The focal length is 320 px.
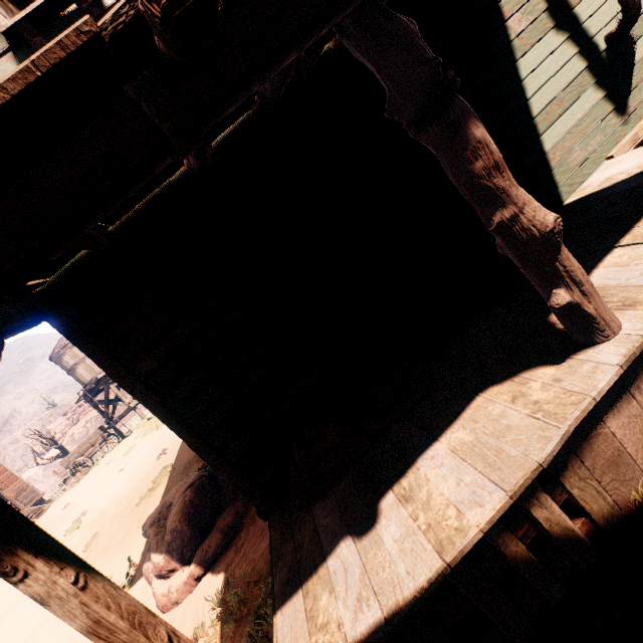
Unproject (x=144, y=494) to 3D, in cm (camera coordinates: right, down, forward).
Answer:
(-595, 581, 1078)

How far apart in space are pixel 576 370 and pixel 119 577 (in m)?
10.3

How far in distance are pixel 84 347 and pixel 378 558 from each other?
311 centimetres

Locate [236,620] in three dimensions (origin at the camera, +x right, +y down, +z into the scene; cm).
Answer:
(-107, 376, 404)

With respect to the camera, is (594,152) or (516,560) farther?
(594,152)

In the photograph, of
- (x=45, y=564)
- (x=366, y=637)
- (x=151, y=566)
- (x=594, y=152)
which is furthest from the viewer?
(x=151, y=566)

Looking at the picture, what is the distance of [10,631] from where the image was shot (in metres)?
8.52

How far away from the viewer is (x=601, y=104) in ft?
13.5

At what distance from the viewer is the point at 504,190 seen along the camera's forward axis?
1849mm

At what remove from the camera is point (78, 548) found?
33.9ft

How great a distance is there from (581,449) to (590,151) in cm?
409

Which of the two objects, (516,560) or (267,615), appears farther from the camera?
(267,615)

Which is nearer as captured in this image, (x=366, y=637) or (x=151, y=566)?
(x=366, y=637)

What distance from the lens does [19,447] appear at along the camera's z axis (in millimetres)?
53375

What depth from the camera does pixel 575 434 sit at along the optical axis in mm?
1966

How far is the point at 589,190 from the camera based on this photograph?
3.87m

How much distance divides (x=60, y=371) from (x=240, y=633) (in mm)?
92145

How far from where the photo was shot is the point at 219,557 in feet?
18.5

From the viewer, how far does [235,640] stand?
3834mm

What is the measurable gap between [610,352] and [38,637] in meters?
12.5

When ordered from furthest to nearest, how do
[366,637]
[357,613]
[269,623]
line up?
[269,623] > [357,613] > [366,637]

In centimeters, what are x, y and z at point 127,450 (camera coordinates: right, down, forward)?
(-1007, 669, 1666)

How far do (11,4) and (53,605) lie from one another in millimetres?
4846
